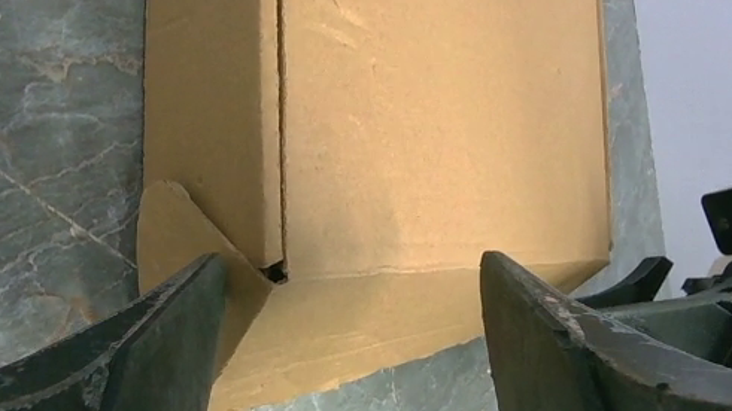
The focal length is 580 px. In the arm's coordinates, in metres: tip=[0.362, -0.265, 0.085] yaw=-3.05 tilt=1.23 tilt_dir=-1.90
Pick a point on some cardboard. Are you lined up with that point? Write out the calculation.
Cardboard: pixel (373, 90)
Spot straight below the gripper: (328, 268)
Error right in the picture ≈ 0.020 m
Error up in the picture ≈ 0.054 m
Picture right, in the arm's axes = (cos(yaw), sin(yaw)) = (cos(-3.05), sin(-3.05)) = (-0.996, -0.091)
Picture up, in the arm's axes = (-sin(yaw), cos(yaw)) = (0.091, -0.996)
Move = error right × picture right + error up × picture up = 0.020 × (-0.996, -0.091) + 0.054 × (0.091, -0.996) = (-0.015, -0.056) m
Goal = tip + move = (0.362, -0.265) + (-0.015, -0.056) = (0.347, -0.321) m
Distance to move = √((-0.015)² + (-0.056)²) = 0.058 m
Lined up (within 0.02 m)? 0.058 ≥ 0.02, so no
